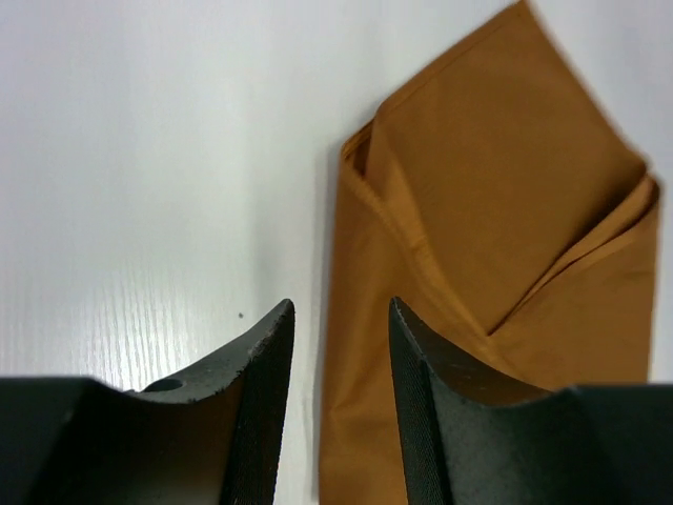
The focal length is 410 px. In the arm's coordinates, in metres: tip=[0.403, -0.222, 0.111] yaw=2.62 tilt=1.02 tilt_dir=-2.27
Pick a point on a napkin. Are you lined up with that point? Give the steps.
Napkin: pixel (494, 242)
Where the gripper would land if it went straight down: (295, 304)
Gap right in the picture ≈ 0.134 m
Gap up in the picture ≈ 0.040 m
Picture right, in the arm's axes = (cos(yaw), sin(yaw)) = (cos(2.62), sin(2.62)) = (-0.867, 0.498)
Picture up, in the arm's axes = (-sin(yaw), cos(yaw)) = (-0.498, -0.867)
Move = gap right × picture right + gap up × picture up = 0.134 × (-0.867, 0.498) + 0.040 × (-0.498, -0.867) = (-0.136, 0.032) m
Goal = tip + move = (0.403, -0.222) + (-0.136, 0.032) = (0.267, -0.190) m
Distance to move = √((-0.136)² + 0.032²) = 0.140 m
Lined up (within 0.02 m)? 0.140 ≥ 0.02, so no
